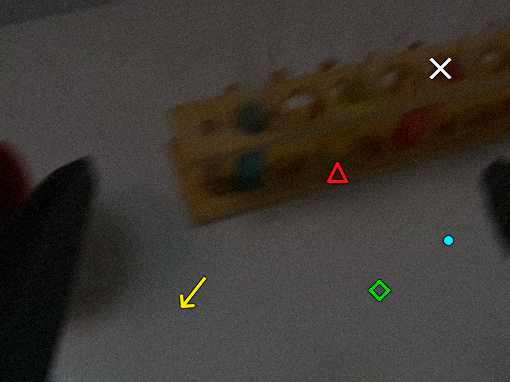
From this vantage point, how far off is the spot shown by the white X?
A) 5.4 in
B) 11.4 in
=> B
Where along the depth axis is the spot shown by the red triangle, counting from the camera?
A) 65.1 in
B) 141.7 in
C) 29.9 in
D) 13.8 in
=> D
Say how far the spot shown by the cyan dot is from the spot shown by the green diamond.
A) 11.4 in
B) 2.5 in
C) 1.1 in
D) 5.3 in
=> B
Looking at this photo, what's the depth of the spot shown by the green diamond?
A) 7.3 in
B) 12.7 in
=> B
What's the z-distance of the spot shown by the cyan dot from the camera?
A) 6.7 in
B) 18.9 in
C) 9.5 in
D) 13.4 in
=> D
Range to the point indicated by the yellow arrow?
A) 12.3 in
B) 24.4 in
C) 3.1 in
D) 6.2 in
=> A
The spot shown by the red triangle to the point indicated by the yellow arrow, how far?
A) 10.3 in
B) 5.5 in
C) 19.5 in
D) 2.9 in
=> B
